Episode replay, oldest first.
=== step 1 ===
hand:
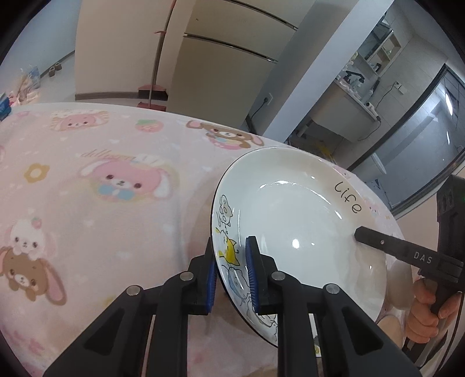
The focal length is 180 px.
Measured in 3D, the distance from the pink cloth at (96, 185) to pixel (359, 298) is 280 mm.
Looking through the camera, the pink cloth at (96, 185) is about 112 mm away.
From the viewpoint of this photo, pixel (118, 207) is 113 mm away.
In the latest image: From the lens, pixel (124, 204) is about 116 mm away.
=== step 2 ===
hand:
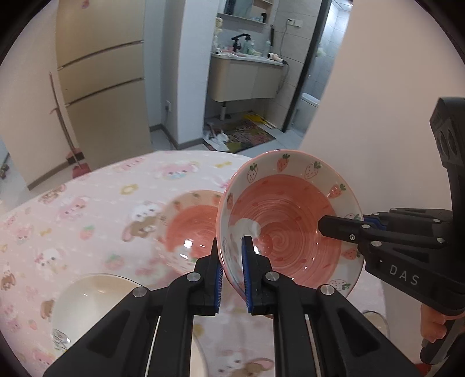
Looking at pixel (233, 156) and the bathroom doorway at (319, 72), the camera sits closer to pixel (233, 156).
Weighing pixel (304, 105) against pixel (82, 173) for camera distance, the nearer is pixel (82, 173).
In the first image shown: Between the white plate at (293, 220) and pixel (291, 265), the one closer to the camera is pixel (291, 265).
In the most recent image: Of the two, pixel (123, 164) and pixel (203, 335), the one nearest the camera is pixel (203, 335).
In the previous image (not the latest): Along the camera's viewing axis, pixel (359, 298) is 136 mm out.
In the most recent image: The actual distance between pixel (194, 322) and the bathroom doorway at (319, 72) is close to 3360 mm.
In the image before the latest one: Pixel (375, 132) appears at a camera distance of 1355 mm.
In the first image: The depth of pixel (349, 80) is 1196 mm.
